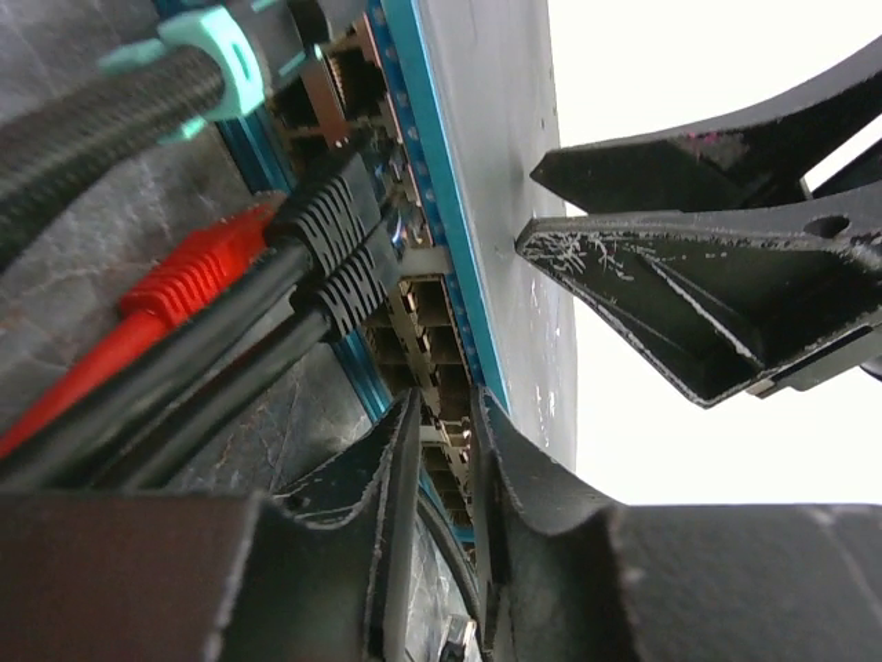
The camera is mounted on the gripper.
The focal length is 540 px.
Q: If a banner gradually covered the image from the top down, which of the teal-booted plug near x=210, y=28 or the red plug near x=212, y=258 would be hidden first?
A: the teal-booted plug
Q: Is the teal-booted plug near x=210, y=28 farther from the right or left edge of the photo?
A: right
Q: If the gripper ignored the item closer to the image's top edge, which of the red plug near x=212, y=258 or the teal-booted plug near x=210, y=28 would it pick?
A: the red plug
